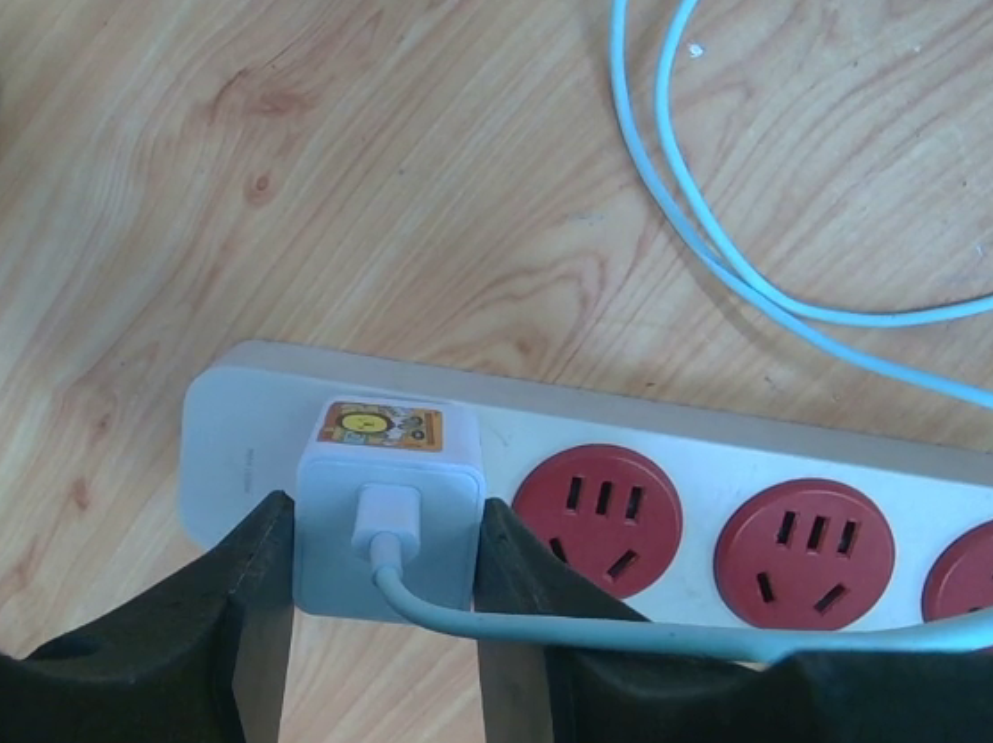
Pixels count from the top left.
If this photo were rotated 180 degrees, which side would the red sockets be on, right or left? left
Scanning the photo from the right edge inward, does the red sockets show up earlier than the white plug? yes
